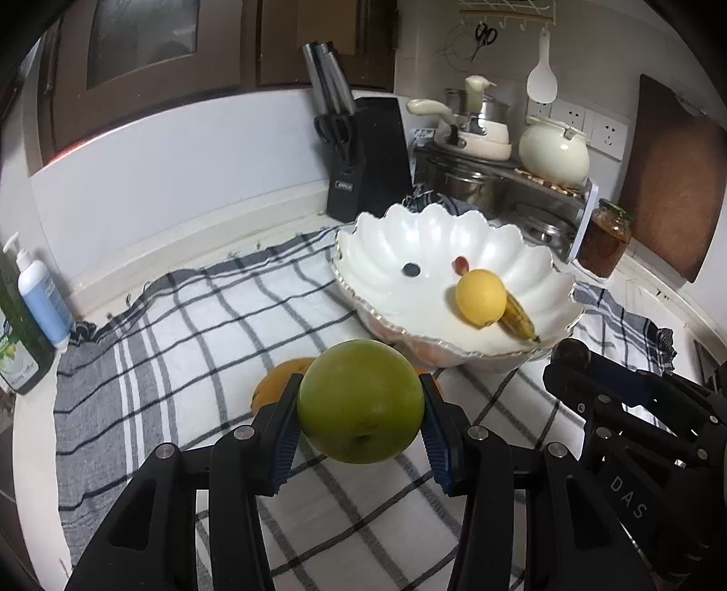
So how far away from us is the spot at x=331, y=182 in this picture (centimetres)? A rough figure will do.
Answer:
about 47 centimetres
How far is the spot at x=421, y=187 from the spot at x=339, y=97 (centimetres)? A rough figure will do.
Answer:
about 29 centimetres
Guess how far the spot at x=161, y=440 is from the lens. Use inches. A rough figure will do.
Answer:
about 7 inches
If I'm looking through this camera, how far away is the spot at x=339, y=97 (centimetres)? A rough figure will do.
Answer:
about 33 centimetres
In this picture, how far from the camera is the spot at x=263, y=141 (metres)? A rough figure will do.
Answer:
about 0.39 metres
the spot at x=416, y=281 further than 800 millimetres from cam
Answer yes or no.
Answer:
no
